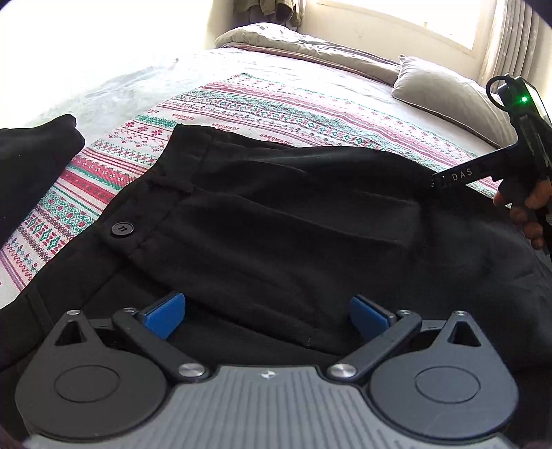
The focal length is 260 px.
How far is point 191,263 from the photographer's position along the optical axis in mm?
149

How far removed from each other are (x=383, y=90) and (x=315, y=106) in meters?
0.431

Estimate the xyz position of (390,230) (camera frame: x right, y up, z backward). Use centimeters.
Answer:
(9.6, 0.5, -18.5)

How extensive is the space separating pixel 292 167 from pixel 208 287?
0.395 ft

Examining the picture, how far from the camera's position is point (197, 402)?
4.8 cm

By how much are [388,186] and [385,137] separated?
16.9 centimetres

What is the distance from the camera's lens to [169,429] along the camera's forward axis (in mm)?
39

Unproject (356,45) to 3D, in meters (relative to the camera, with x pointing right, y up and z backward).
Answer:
(0.746, 1.612, -1.635)

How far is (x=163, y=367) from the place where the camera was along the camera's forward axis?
0.199 ft

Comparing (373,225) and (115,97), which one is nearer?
(373,225)

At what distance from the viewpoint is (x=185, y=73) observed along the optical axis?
477mm

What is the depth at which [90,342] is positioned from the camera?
0.063 m

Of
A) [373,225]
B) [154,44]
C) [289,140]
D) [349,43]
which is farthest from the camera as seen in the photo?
[349,43]

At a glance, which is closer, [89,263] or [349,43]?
[89,263]

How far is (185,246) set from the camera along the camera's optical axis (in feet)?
0.512

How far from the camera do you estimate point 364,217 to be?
194 mm

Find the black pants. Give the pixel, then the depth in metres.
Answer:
(276, 214), 0.176 metres

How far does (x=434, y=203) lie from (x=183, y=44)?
1.803 metres
